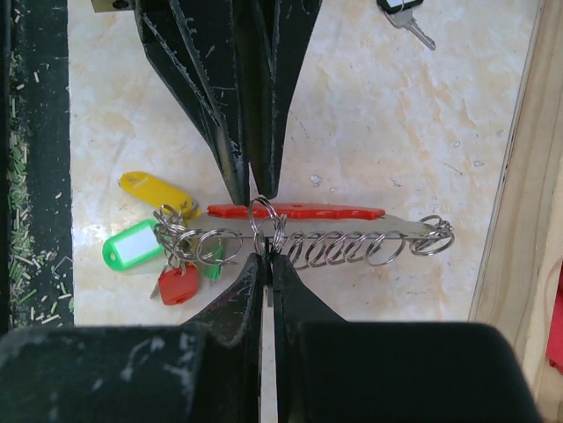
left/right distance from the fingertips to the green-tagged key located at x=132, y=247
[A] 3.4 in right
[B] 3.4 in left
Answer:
B
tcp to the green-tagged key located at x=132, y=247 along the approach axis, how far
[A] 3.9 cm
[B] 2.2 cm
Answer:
A
